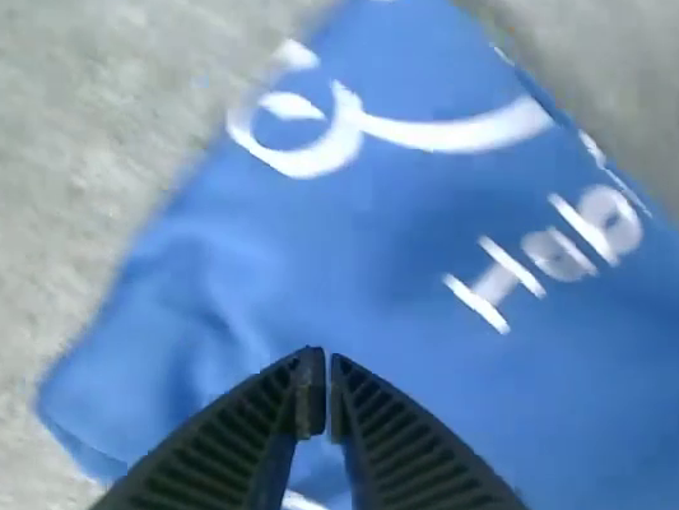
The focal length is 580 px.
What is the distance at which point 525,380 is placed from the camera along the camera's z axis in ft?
0.601

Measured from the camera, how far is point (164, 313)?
18.1 centimetres

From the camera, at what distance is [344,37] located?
14.9cm

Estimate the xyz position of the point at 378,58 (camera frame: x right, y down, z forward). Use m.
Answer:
(0.010, -0.051, 0.150)

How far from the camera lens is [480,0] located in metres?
0.145

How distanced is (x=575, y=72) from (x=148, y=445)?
7.08 inches

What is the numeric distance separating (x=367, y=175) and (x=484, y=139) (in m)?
0.033

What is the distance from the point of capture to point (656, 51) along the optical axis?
14.9 cm

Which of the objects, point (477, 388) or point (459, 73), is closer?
point (459, 73)

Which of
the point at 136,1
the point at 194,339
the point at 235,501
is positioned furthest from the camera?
the point at 194,339

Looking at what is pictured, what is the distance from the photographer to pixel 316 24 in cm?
14.8

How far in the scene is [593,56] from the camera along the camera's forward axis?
150mm

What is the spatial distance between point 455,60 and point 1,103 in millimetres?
123

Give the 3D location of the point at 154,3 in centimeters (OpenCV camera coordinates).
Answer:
(-4.6, -6.3, 14.8)

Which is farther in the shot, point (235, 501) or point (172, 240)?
point (172, 240)

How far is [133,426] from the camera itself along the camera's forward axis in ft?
0.659

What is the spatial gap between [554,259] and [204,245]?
0.102 meters

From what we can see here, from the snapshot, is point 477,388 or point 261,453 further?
point 477,388

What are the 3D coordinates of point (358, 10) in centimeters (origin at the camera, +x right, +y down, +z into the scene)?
(0.5, -6.1, 14.6)

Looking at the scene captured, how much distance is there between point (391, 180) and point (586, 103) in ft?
0.181

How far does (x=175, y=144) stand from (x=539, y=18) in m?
0.101

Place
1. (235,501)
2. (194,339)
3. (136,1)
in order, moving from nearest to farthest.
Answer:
(235,501) → (136,1) → (194,339)

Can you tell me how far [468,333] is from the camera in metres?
0.178
